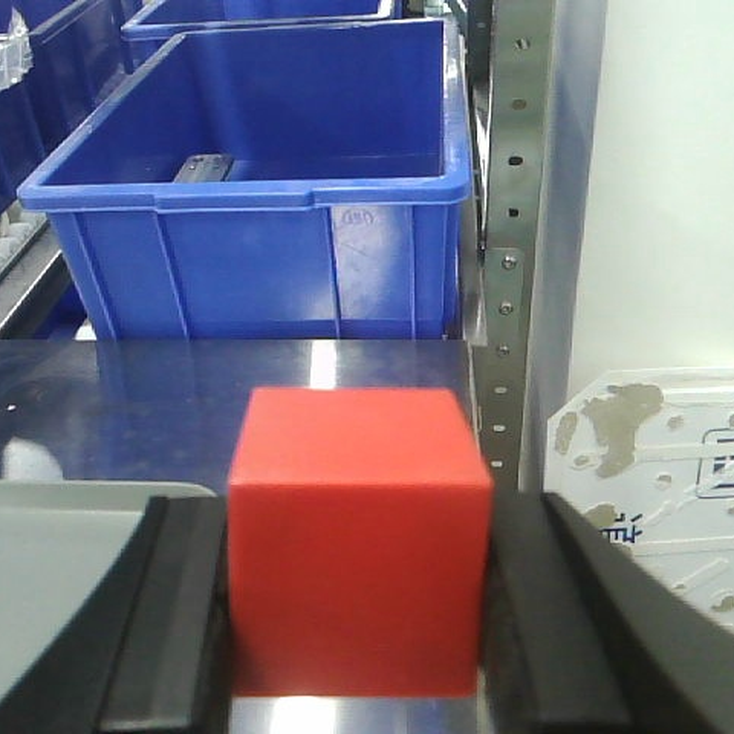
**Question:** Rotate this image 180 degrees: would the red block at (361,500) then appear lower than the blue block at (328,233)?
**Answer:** no

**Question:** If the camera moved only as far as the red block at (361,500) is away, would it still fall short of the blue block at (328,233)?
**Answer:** yes

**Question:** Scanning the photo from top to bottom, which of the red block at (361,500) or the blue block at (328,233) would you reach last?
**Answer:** the red block

